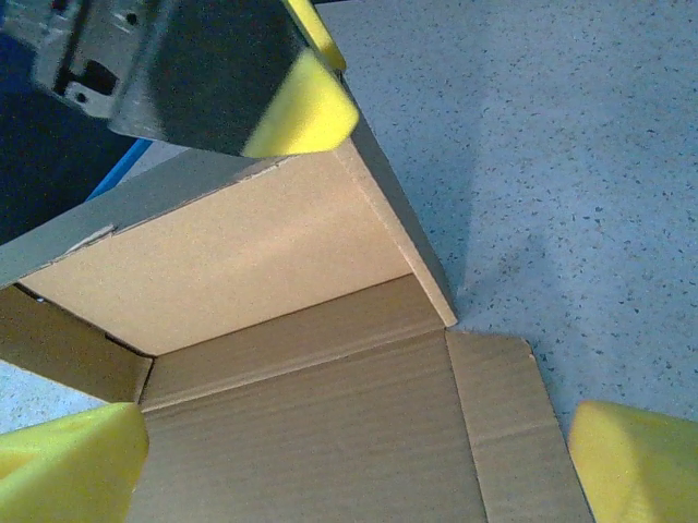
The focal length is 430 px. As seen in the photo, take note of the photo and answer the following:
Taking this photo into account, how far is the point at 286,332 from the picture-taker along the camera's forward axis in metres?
0.333

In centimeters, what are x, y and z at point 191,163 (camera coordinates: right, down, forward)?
(-7.6, -4.9, 20.4)

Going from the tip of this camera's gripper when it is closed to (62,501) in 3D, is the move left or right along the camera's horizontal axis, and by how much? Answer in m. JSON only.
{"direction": "left", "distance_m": 0.048}

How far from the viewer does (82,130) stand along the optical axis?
64.0 cm

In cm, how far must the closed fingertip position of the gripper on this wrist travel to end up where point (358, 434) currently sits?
18.6

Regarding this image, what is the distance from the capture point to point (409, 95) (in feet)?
1.371

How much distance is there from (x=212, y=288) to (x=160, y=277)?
0.035 m

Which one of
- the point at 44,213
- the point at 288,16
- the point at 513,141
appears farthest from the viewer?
the point at 44,213

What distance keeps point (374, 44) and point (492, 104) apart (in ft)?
0.667

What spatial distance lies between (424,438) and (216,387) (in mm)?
174

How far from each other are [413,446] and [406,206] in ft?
0.453

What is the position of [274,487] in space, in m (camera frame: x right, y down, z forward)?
(-0.049, 0.142, 0.272)

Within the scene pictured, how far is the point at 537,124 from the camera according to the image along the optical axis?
0.329 meters

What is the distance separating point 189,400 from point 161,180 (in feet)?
0.667

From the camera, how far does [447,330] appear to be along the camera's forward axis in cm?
27.4

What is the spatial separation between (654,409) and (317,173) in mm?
206

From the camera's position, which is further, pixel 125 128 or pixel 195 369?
pixel 195 369

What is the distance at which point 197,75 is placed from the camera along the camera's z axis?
107 millimetres

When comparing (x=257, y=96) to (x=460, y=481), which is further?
(x=460, y=481)

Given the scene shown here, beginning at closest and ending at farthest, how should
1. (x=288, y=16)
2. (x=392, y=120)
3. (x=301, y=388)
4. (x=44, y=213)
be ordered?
1. (x=288, y=16)
2. (x=301, y=388)
3. (x=392, y=120)
4. (x=44, y=213)

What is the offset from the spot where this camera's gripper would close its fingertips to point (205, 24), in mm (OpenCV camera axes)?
(-36, -92, 8)

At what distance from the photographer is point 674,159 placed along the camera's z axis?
0.266 m

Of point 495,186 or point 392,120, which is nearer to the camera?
point 495,186

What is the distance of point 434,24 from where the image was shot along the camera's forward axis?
0.462 m

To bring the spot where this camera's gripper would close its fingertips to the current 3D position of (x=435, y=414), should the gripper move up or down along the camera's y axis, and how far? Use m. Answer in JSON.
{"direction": "down", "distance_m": 0.053}

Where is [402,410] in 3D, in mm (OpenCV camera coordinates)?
(32, 88, 261)

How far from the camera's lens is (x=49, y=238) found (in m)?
0.233
